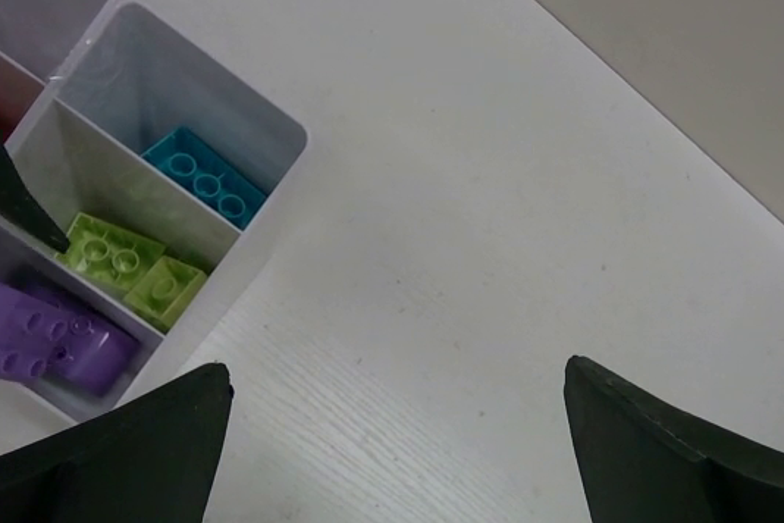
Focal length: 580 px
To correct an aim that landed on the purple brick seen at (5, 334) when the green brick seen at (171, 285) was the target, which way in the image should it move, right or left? right
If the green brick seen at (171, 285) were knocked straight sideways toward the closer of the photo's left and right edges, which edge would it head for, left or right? left
